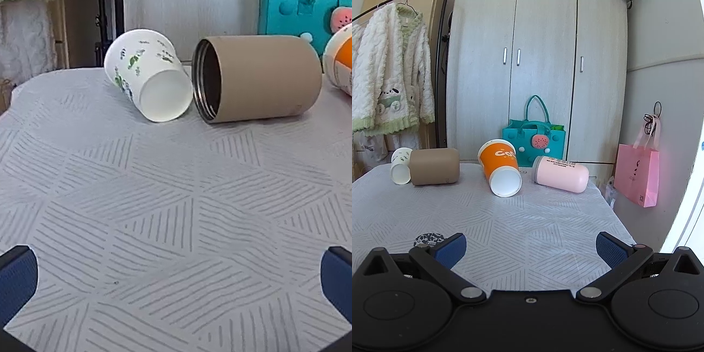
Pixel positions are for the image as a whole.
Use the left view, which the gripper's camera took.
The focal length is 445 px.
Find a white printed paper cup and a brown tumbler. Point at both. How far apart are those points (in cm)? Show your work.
White printed paper cup: at (147, 74), depth ≈ 37.0 cm
Brown tumbler: at (257, 78), depth ≈ 35.6 cm
Difference in the image plane ≈ 9.0 cm
Depth difference = 37.0 − 35.6 = 1.4 cm
Total distance = √(difference in the image plane² + depth difference²) = √(9.0² + 1.4²) = 9.1 cm
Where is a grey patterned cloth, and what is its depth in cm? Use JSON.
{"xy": [199, 208], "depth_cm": 28.2}
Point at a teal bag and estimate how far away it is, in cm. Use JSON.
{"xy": [326, 8], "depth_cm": 85.7}
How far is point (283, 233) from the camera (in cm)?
25.8
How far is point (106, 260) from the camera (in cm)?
23.8
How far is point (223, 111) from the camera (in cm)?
36.2
